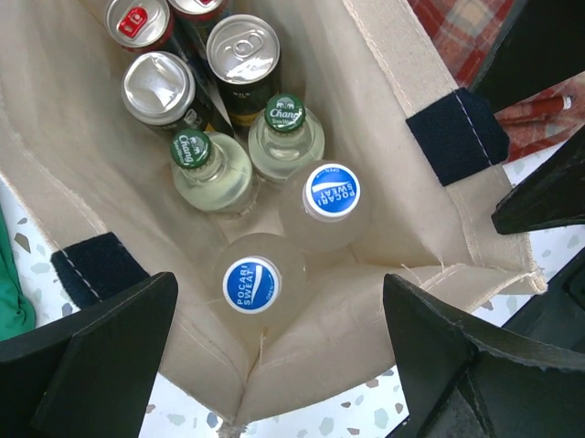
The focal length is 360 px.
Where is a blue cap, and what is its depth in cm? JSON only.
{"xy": [252, 278], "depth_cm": 18.4}
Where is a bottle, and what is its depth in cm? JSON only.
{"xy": [287, 137], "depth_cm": 24.4}
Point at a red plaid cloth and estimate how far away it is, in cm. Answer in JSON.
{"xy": [462, 27], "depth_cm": 38.6}
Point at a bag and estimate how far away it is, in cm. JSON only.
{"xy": [82, 164], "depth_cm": 20.1}
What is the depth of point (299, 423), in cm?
37.6
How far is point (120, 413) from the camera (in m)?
0.101
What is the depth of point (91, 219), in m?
0.159
